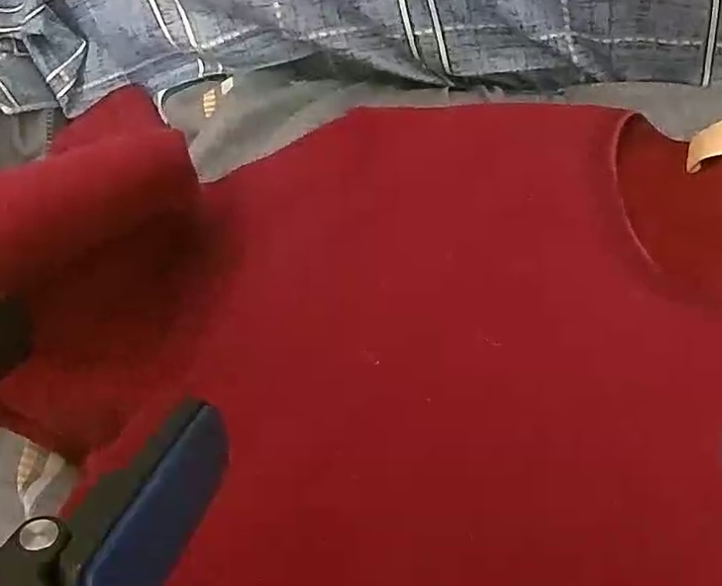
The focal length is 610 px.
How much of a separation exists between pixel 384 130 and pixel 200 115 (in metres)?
0.107

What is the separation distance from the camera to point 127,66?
0.335 metres

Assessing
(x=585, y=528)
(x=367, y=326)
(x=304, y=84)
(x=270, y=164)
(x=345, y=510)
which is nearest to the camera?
(x=585, y=528)

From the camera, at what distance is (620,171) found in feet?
0.656

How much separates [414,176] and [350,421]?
0.090m

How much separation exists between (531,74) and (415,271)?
129 millimetres

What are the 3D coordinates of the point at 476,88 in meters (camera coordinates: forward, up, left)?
(0.273, 0.096, -0.053)

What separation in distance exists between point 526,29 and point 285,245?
0.142 meters

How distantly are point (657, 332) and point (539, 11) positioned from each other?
154 mm

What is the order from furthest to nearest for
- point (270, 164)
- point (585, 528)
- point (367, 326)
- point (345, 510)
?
point (270, 164) > point (367, 326) > point (345, 510) > point (585, 528)

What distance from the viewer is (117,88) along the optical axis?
34.0 centimetres

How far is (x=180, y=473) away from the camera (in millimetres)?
101

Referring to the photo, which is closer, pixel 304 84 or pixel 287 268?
pixel 287 268

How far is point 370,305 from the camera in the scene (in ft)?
0.626

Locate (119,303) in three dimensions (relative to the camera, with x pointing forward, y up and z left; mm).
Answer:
(200, -5, 83)

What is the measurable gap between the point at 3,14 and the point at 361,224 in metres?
0.292

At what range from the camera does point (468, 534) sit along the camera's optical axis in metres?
0.145

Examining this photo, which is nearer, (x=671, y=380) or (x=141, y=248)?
(x=671, y=380)

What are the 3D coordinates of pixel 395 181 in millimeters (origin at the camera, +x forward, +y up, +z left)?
(214, 39, -12)

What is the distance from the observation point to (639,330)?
162 millimetres

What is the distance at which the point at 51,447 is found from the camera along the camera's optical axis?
18.2 cm

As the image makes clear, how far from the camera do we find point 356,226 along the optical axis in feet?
0.686
